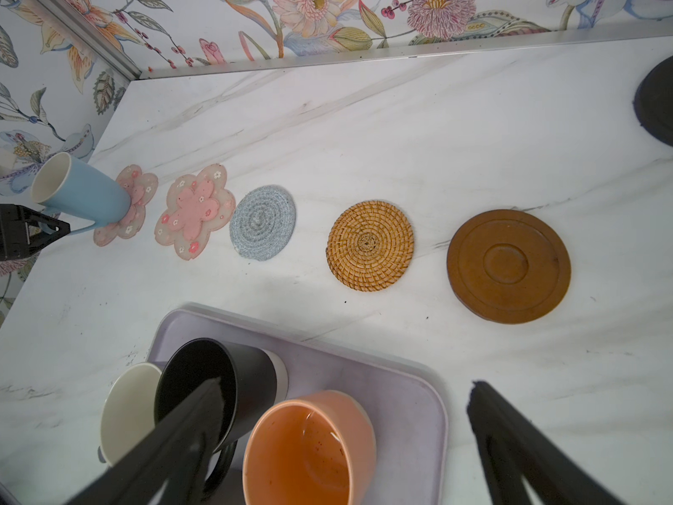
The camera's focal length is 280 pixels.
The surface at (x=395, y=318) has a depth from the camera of 30.8 centimeters.
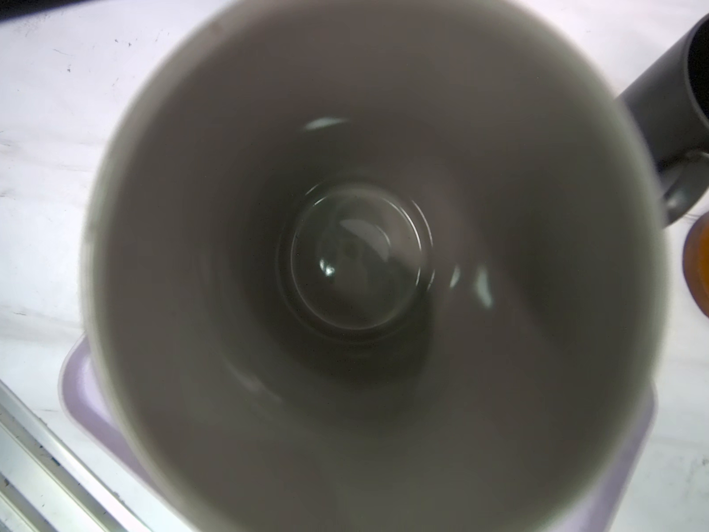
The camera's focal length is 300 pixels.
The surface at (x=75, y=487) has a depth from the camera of 22.5 centimeters.
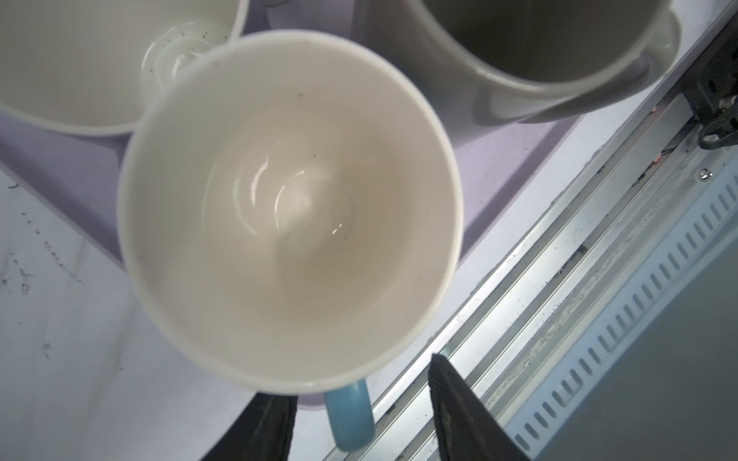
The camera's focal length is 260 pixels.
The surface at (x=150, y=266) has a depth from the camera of 6.0 centimeters.
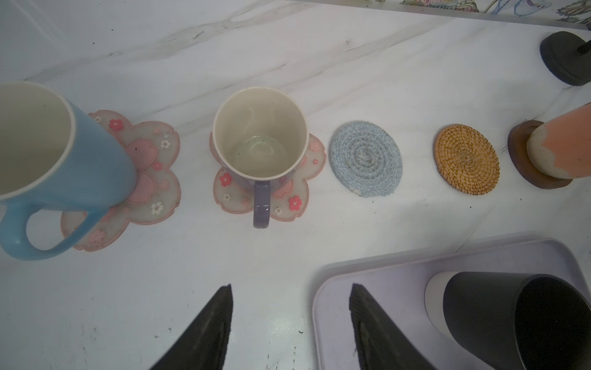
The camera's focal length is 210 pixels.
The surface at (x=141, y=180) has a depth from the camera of 24.4 centimeters.
